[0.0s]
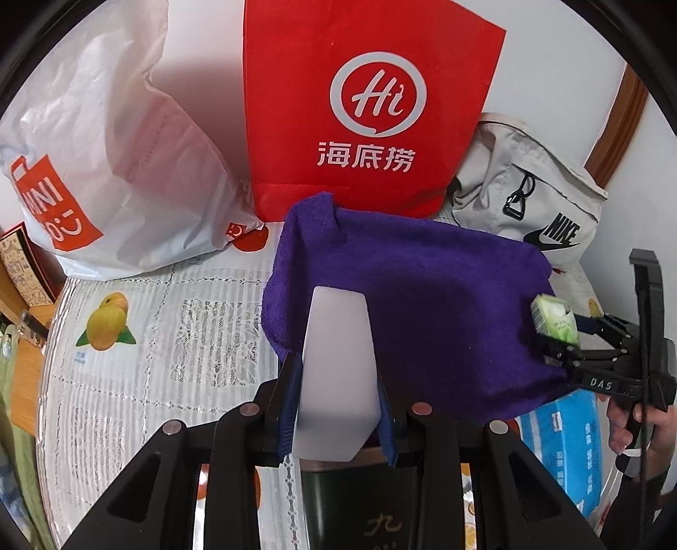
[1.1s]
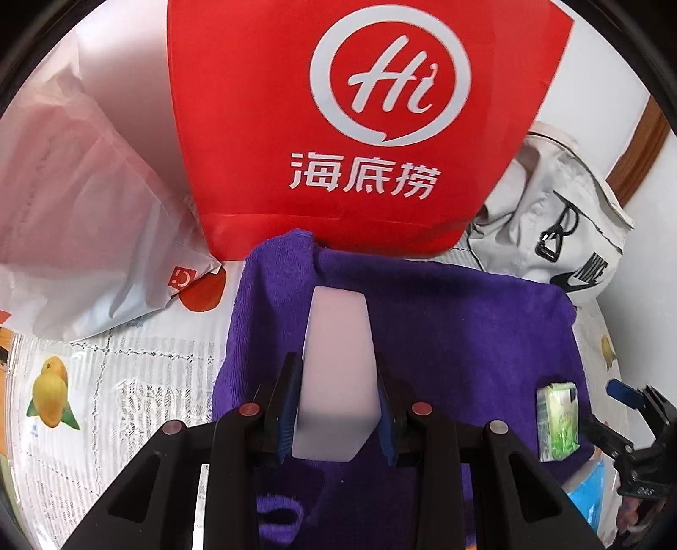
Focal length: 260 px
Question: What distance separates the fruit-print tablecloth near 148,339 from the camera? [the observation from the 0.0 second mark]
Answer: Approximately 19.1 cm.

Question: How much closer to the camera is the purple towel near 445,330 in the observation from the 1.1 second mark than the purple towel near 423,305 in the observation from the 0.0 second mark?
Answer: 4.3 cm.

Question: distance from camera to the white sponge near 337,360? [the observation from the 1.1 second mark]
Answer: Approximately 10.5 cm.

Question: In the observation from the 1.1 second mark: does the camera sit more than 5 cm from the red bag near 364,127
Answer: Yep.

